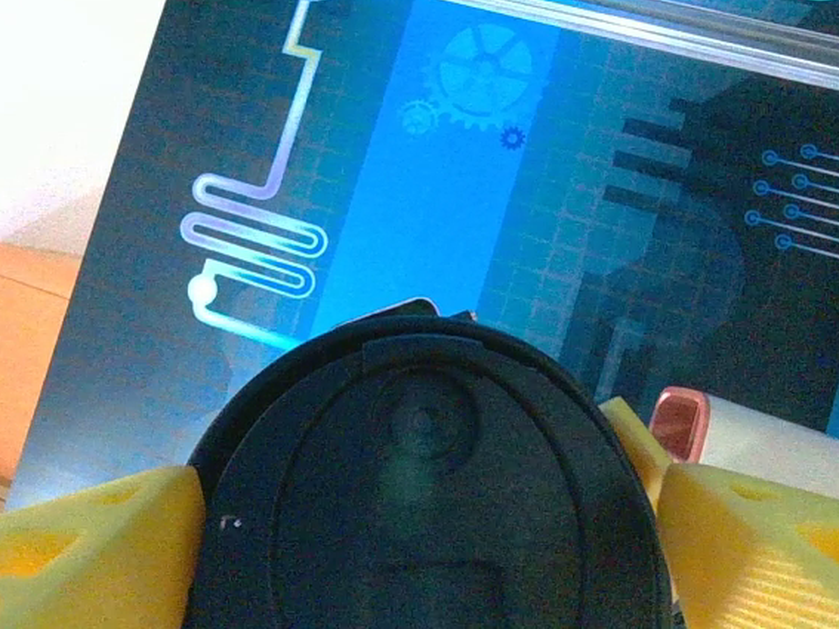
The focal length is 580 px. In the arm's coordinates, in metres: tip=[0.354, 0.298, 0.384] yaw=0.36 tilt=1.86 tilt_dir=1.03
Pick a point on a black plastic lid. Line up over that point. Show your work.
Black plastic lid: pixel (413, 472)
Spot straight below the gripper: (429, 494)
Offset right in the image ~ 0.002 m
Offset up in the image ~ -0.004 m
Image right, in the arm's axes = (cos(yaw), sin(yaw)) = (cos(0.36), sin(0.36)) = (0.936, 0.352)
Image up, in the arm's axes = (-sin(yaw), cos(yaw)) = (-0.352, 0.936)
Move = offset right * image right + offset up * image up = 0.002 * (0.936, 0.352) + (-0.004) * (-0.352, 0.936) = (0.003, -0.003) m
New position = tip + move = (0.354, 0.298) + (0.003, -0.003) = (0.357, 0.295) m
Length of the move = sqrt(0.003**2 + (-0.003)**2) = 0.004 m
Lined up already (within 0.02 m)? 0.004 < 0.02, so yes
